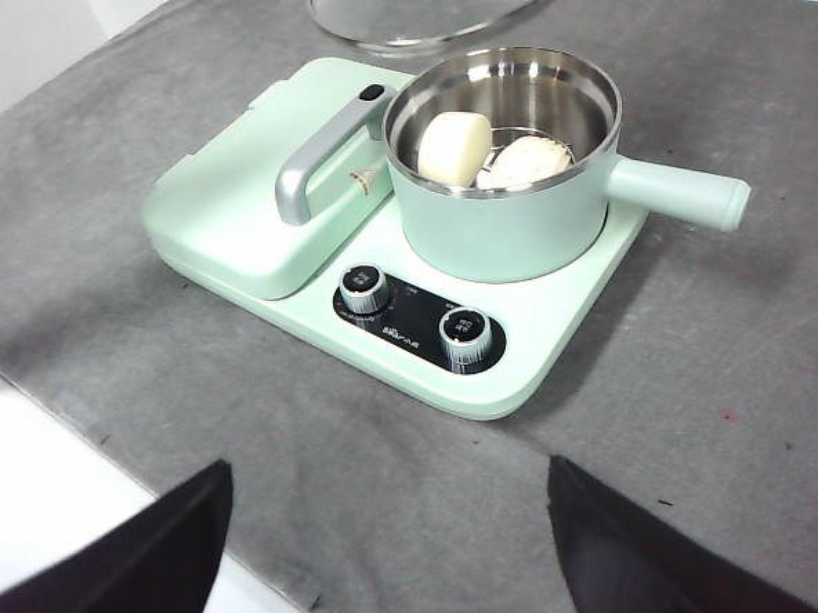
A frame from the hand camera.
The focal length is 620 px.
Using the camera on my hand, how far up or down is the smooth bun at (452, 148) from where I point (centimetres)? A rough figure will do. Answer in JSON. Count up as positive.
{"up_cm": 3}
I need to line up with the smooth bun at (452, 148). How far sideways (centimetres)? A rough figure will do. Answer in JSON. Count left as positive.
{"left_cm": -5}
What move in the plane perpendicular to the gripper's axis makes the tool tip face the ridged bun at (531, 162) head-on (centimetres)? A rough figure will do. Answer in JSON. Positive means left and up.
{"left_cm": -10, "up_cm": 3}
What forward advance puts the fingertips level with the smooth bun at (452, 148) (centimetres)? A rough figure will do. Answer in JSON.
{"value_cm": 35}
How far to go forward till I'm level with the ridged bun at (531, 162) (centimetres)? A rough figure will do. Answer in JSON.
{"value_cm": 32}
